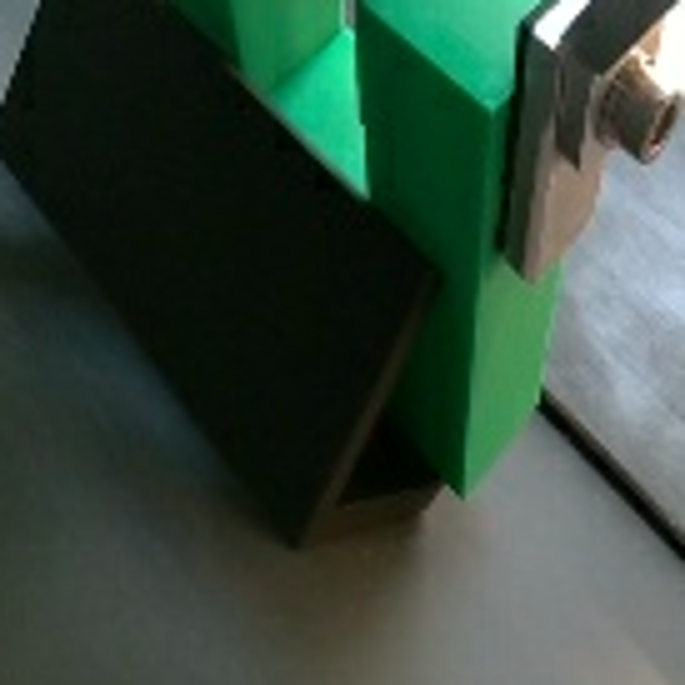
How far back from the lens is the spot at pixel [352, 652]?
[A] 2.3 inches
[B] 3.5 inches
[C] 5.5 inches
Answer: C
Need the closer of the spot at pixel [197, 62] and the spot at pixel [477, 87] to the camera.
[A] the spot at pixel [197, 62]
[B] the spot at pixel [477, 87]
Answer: B
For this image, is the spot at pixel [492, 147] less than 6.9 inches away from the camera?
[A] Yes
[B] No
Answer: A
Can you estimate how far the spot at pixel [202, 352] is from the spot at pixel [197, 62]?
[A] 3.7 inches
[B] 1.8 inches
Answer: B
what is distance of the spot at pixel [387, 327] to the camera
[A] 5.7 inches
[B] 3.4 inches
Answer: A
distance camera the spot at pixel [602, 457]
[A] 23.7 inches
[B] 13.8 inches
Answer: B
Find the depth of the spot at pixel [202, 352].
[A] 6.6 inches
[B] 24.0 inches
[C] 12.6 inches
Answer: A
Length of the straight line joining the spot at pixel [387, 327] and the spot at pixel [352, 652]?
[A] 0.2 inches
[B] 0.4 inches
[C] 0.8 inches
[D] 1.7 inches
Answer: D
